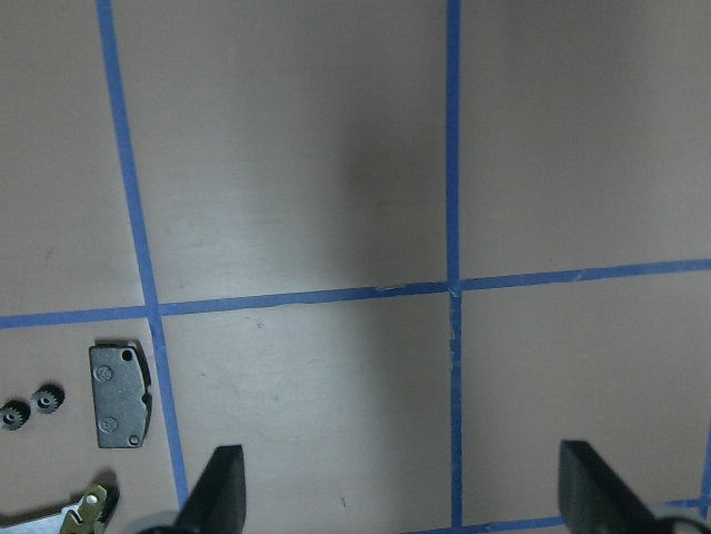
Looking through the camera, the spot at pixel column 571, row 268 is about 42.1 cm away.
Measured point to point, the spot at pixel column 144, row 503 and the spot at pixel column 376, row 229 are 31.0 cm apart.
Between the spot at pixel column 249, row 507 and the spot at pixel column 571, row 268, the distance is 34.5 cm.
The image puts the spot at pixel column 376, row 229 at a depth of 40.1 cm.
